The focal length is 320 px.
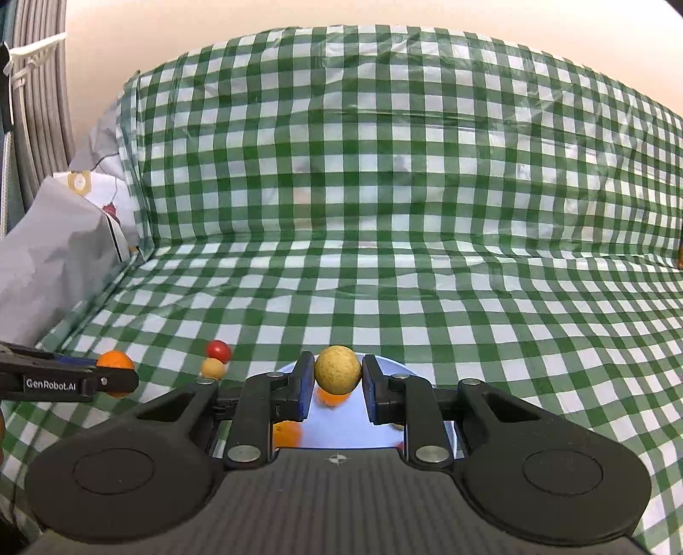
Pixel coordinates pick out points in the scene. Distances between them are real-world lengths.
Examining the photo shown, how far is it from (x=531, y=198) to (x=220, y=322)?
0.61 metres

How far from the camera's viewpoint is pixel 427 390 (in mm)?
89

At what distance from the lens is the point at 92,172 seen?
0.53 metres

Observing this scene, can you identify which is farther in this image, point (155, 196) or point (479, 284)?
point (155, 196)

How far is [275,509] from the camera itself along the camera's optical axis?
43 millimetres

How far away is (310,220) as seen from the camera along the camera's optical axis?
0.60 metres

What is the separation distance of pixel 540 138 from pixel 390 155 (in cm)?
31.8

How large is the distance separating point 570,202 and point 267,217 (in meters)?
0.63

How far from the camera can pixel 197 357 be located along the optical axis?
381 millimetres

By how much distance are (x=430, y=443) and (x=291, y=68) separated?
2.063ft

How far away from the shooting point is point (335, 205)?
59.1 cm

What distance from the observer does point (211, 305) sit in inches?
18.06

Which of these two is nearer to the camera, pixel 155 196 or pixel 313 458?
pixel 313 458

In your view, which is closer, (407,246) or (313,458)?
(313,458)

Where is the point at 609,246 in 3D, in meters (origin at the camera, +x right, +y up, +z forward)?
(0.634, 0.093, 0.542)

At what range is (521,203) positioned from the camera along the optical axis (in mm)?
550

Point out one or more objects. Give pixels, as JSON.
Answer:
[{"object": "pale blue plate", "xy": [384, 363]}]

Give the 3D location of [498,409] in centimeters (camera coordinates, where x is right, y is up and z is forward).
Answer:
(4.5, -3.5, 7.7)
